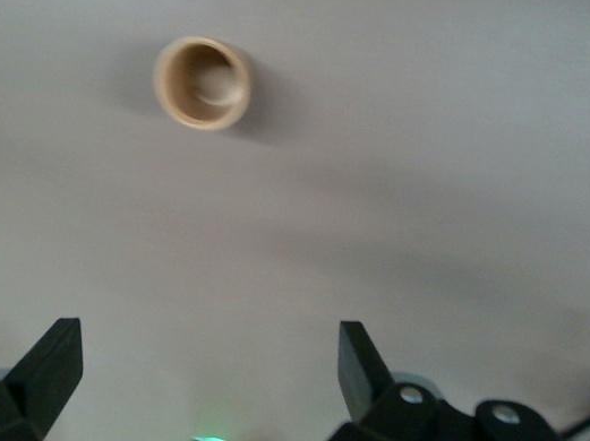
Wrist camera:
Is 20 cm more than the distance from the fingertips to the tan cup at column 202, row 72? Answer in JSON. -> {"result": false}
